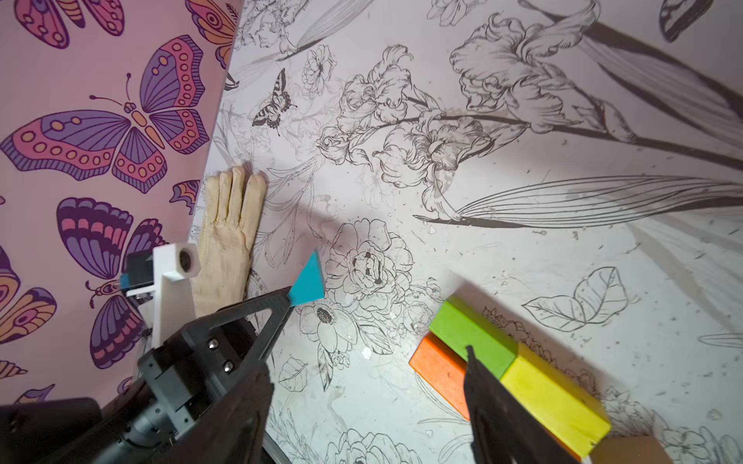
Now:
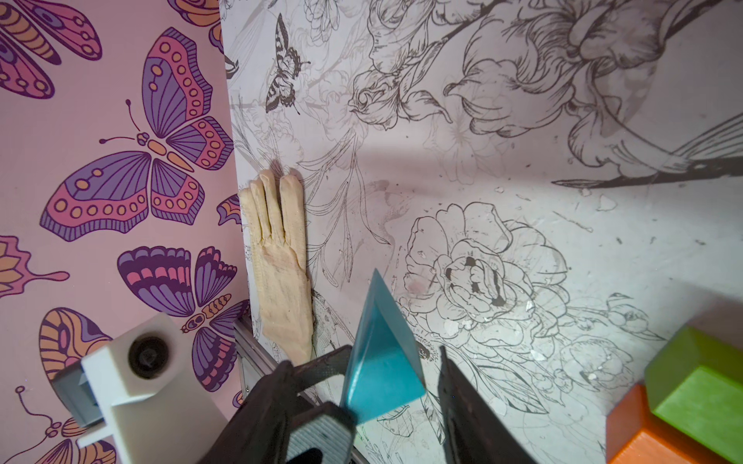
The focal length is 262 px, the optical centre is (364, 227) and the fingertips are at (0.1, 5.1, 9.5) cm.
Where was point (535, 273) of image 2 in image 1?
[398, 264]
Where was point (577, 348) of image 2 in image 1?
[411, 309]
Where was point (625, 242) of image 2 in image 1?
[436, 251]
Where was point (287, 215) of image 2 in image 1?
[247, 204]
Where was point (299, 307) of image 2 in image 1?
[235, 282]
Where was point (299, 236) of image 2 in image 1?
[253, 223]
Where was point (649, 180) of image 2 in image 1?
[447, 222]
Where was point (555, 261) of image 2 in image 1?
[408, 258]
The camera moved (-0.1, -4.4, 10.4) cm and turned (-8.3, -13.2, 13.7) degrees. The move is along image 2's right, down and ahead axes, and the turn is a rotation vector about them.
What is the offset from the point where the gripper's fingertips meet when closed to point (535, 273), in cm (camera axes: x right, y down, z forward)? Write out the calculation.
Same point in image 1: (398, 264)
Lens distortion: small
Corrected for the turn = (398, 264) rotated by (8.3, 13.2, -13.7) degrees = (465, 210)
Parallax in x = 465 − 535 = -70 px
Pixels from centre = 465 − 364 = 101 px
Depth = (focal length × move right − pixels from centre × move ahead) ÷ parallax = (262 × (-0.1) − 101 × 10.4) ÷ (-70) = (-26.2 − 1050.4) ÷ (-70) = -1076.6 ÷ (-70) = 15.4 cm
Right of the camera ≈ 10.1 cm
Down from the camera ≈ 2.5 cm
From the fingertips = (right, down, depth) − fingertips = (10.1, 2.5, 15.4) − (0.1, 5.1, 9.5) = (10.0, -2.6, 5.9) cm
If I closed now, would that point be between the fingertips? no
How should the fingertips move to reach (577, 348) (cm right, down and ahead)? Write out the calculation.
Same point in image 1: (411, 309)
Lens distortion: small
Corrected for the turn = (411, 309) rotated by (8.3, 13.2, -13.7) degrees = (489, 252)
Parallax in y = 252 − 348 = -96 px
Pixels from centre = 252 − 227 = 25 px
Depth = (focal length × move down − pixels from centre × move ahead) ÷ parallax = (262 × (-4.4) − 25 × 10.4) ÷ (-96) = (-1152.8 − 260) ÷ (-96) = -1412.8 ÷ (-96) = 14.7 cm
Right of the camera ≈ 12.0 cm
Down from the camera ≈ 6.4 cm
From the fingertips = (right, down, depth) − fingertips = (12.0, 6.4, 14.7) − (0.1, 5.1, 9.5) = (11.9, 1.3, 5.2) cm
If I closed now, would that point be between the fingertips? no
